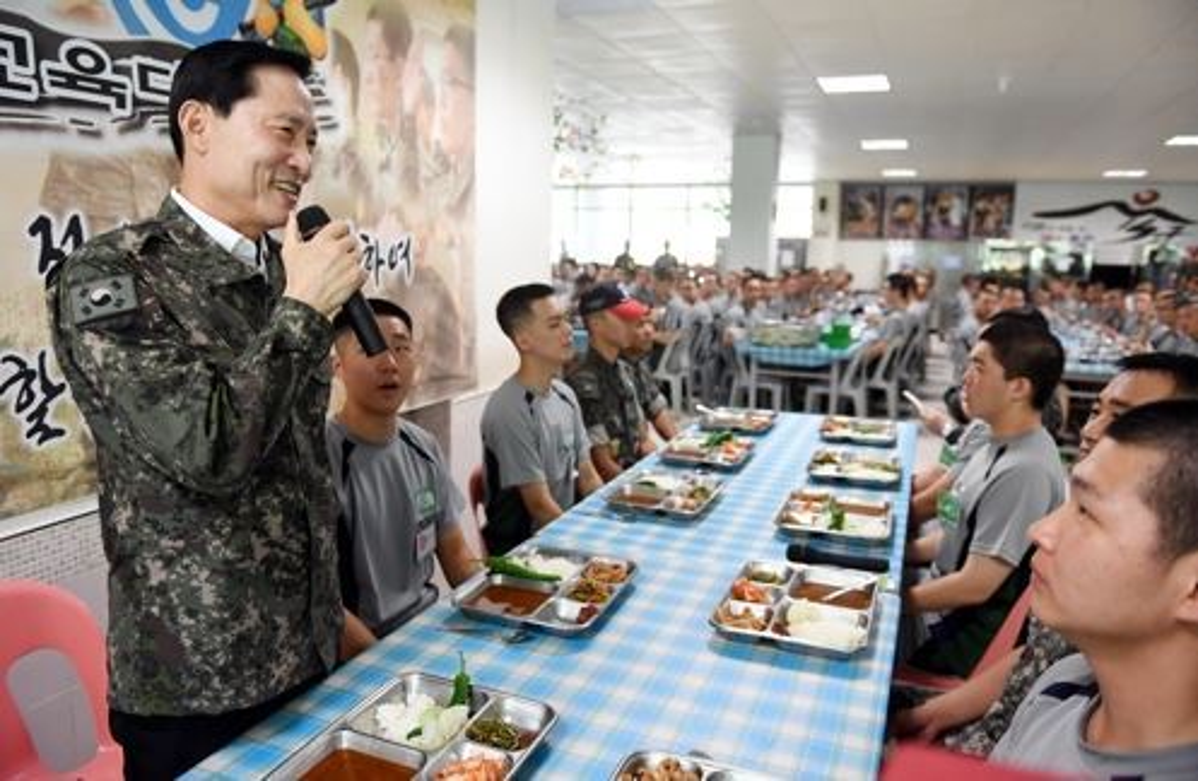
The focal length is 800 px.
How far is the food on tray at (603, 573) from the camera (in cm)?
184.0
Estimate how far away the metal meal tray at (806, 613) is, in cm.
167.7
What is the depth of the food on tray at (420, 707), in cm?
124.1
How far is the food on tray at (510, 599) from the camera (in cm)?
173.4
